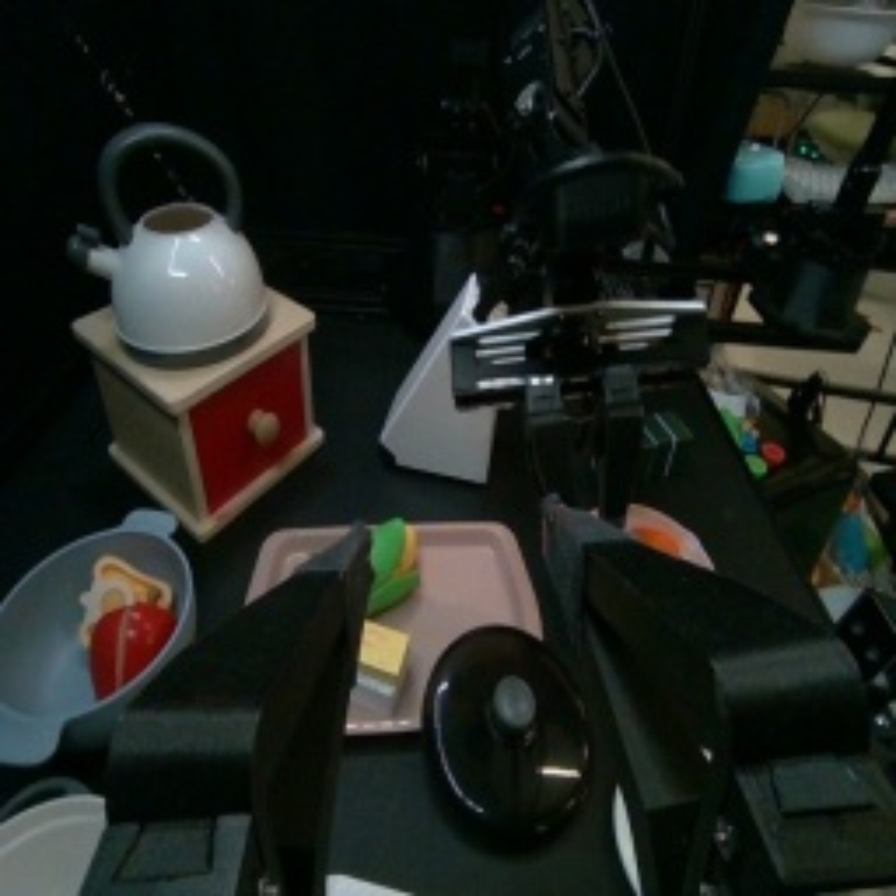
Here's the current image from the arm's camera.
If the white kettle were knocked directly away from the lid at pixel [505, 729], would it slide toward the right or left edge of the picture?

left

For the quickest grab of the white kettle, should the gripper parked at the left or right edge of the picture be used?

left

If y increases upward from the bottom of the image, is the y of the white kettle minus the y of the lid positive or negative?

positive

